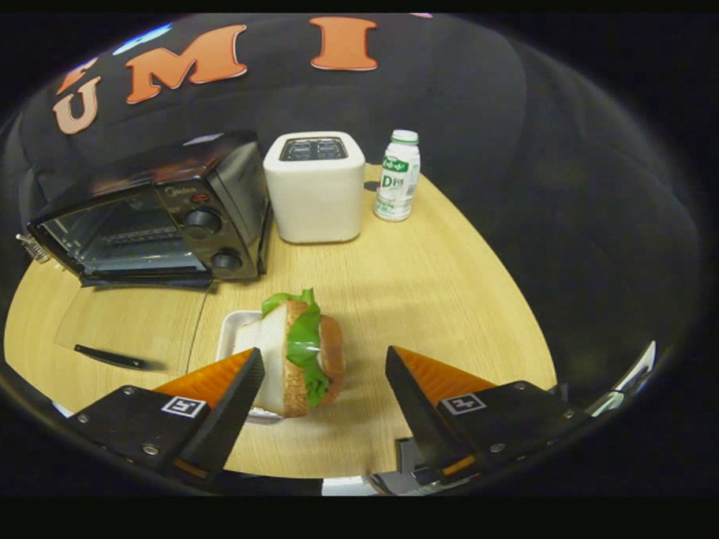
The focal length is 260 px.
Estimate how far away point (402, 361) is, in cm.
11.7
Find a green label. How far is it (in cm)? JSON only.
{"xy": [396, 165], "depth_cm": 33.5}
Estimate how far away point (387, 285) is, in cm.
32.5
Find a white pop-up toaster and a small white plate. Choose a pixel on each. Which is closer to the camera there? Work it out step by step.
White pop-up toaster: at (316, 188), depth ≈ 29.5 cm
Small white plate: at (231, 327), depth ≈ 24.3 cm
Comparison: 24.3 < 29.5
Answer: small white plate
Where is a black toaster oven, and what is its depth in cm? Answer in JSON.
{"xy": [168, 207], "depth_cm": 21.2}
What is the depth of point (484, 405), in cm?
6.5
